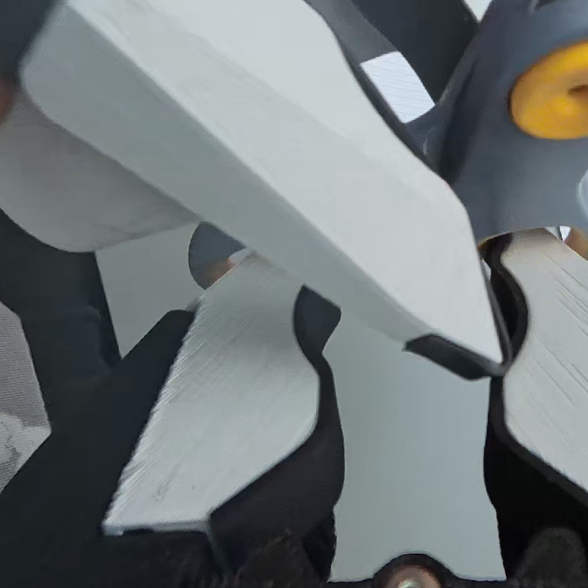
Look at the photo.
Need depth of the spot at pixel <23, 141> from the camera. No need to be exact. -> 0.08m
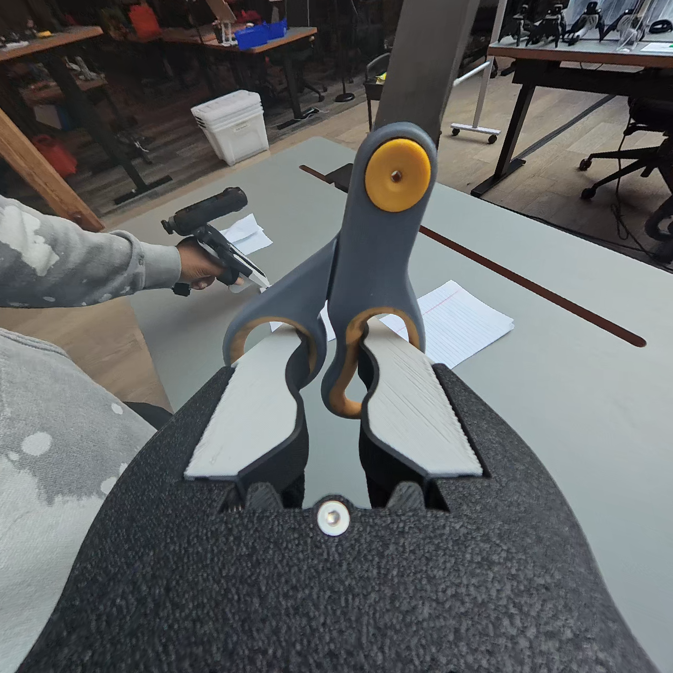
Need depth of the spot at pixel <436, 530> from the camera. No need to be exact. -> 0.05m
